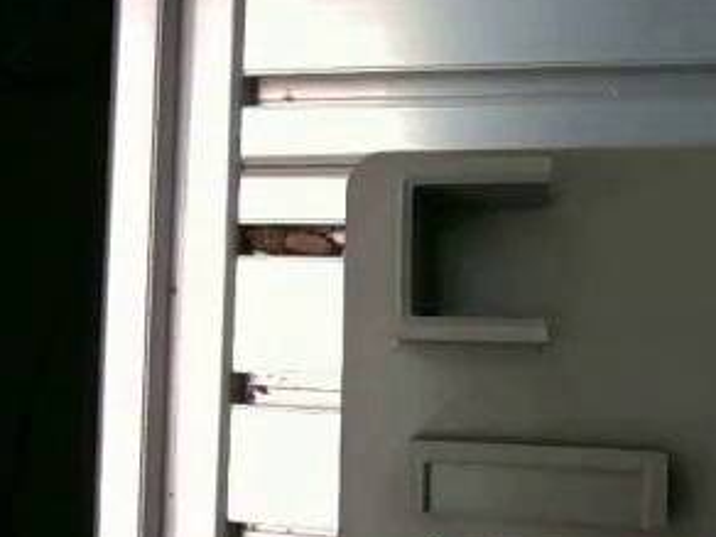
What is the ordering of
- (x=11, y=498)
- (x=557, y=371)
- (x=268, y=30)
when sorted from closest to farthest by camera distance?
(x=557, y=371) < (x=268, y=30) < (x=11, y=498)

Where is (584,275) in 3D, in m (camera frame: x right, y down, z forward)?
(0.052, 0.002, 0.236)

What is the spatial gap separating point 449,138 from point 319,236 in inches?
1.58

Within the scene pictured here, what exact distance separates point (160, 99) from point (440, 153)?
74mm

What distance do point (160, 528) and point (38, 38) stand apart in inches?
38.99

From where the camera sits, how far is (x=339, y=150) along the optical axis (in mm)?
252

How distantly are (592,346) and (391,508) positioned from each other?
6.1 centimetres

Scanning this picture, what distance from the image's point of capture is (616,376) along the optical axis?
233 millimetres

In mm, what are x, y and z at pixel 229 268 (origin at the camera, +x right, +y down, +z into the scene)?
(-34, 0, 251)

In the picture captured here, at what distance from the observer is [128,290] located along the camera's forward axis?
0.823 feet

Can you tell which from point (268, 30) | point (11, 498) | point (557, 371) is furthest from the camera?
point (11, 498)

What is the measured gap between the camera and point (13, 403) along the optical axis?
108.7 centimetres

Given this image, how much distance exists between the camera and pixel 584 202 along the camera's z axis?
238 mm

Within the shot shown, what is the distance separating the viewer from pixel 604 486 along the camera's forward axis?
22.4 centimetres

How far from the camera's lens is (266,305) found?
251mm

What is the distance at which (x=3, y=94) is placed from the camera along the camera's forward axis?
111.9cm

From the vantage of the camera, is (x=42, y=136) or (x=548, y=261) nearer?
(x=548, y=261)

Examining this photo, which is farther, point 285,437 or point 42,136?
point 42,136

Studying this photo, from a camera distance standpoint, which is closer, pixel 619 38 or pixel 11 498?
pixel 619 38

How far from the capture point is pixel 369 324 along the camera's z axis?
241 mm

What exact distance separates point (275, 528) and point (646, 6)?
0.514 feet

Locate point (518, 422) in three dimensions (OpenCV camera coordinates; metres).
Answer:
(0.037, 0.037, 0.235)

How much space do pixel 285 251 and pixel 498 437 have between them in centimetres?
7.0
